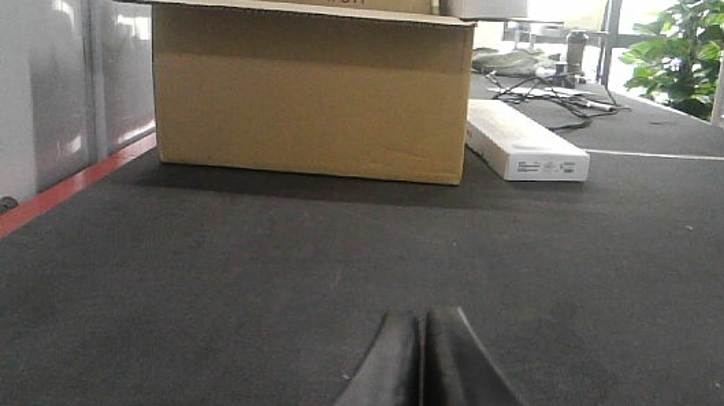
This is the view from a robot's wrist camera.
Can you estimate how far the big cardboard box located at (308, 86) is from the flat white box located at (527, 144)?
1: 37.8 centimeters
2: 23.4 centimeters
1
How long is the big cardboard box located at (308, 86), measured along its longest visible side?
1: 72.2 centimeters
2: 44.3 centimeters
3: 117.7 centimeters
2
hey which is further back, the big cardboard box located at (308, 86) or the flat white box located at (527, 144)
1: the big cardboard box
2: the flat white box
2
